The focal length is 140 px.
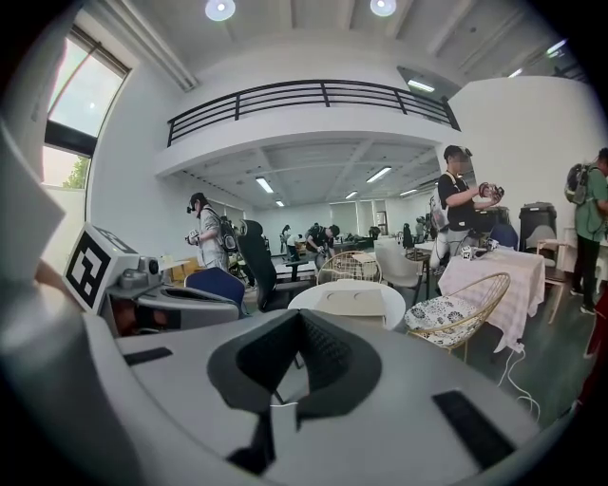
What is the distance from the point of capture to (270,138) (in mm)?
1807

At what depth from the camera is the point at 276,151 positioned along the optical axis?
260.2 centimetres

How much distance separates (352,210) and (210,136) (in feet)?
16.081

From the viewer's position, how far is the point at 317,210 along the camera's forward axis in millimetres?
5347

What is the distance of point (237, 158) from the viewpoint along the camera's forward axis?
262.9 cm

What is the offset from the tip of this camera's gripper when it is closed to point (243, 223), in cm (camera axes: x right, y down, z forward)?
(-47.5, -18.3, 102.6)

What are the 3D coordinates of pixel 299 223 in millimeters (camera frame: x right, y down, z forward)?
(-93, -603, 5436)

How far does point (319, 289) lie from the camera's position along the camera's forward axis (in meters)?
0.760

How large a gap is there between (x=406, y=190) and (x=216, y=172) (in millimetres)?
6556

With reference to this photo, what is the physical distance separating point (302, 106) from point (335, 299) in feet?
9.045

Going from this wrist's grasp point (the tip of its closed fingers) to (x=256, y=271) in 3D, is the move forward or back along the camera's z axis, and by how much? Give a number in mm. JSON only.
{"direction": "forward", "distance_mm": 997}

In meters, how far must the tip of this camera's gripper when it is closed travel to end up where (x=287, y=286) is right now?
0.899

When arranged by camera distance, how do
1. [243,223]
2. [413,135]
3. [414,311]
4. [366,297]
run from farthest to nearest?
[413,135] → [243,223] → [414,311] → [366,297]

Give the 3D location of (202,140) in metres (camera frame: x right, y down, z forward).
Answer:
(-1.609, -1.597, 1.783)

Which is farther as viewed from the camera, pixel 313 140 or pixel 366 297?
pixel 313 140

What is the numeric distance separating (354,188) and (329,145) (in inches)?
110.25

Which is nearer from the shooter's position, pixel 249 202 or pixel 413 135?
pixel 413 135

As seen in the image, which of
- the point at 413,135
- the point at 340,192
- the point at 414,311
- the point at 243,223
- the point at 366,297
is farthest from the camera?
the point at 340,192

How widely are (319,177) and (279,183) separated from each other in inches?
49.88

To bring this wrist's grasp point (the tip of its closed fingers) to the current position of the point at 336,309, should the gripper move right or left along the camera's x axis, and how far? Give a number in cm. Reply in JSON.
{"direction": "right", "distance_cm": 12.6}

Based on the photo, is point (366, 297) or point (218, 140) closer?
point (366, 297)

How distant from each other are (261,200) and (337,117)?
4.127 m

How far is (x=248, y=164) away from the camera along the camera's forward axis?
294.7 centimetres

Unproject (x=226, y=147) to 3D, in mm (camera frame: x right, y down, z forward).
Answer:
(-1143, -1391, 1814)

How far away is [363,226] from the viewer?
532.7 centimetres

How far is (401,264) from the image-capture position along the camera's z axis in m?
1.051

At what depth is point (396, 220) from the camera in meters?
5.322
